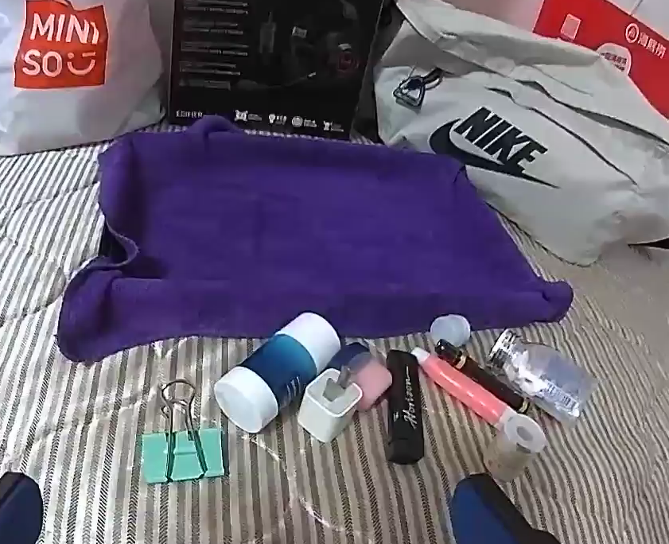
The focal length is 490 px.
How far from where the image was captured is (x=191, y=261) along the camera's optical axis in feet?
1.139

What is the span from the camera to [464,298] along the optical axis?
341 mm

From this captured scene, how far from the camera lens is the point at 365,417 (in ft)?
0.945

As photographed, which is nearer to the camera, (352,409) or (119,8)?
(352,409)

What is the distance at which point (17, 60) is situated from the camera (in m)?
0.345

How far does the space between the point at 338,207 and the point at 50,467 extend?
0.320 metres

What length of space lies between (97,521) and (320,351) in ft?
0.511

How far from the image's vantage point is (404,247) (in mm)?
420

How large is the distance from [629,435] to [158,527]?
354mm

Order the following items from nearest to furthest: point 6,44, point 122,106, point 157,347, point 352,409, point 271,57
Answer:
point 352,409 < point 157,347 < point 6,44 < point 122,106 < point 271,57

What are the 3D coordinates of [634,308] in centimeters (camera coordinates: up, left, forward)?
(-2.8, -33.5, 46.7)

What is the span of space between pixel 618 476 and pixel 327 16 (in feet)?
1.596

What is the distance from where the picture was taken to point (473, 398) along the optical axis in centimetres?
30.7

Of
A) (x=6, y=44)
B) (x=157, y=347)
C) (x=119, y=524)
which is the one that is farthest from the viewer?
(x=6, y=44)

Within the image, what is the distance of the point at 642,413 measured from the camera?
35.4cm

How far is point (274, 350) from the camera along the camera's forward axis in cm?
26.8

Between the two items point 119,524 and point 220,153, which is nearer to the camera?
point 119,524

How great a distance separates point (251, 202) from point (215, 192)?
0.034 m

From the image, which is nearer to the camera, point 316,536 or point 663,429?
point 316,536

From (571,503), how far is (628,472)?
0.073 metres

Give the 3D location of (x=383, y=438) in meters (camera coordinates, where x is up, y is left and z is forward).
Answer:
(-0.098, -0.031, 0.280)

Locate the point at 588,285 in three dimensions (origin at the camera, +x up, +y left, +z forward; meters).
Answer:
(-0.006, -0.271, 0.469)

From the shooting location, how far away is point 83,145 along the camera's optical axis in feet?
1.492
